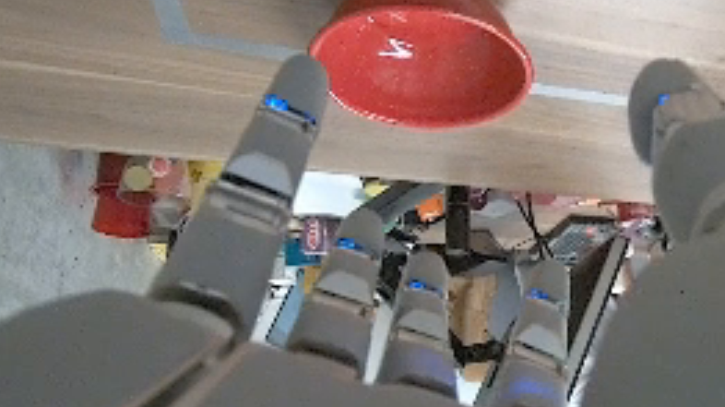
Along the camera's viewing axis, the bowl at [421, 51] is 50.0 cm out.
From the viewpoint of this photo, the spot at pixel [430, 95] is 52.6 cm away.
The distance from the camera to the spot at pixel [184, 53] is 58.6 cm.
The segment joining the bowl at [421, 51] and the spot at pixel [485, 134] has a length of 19.3 cm.
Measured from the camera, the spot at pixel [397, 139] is 69.9 cm away.
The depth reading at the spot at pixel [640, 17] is 46.0 cm.
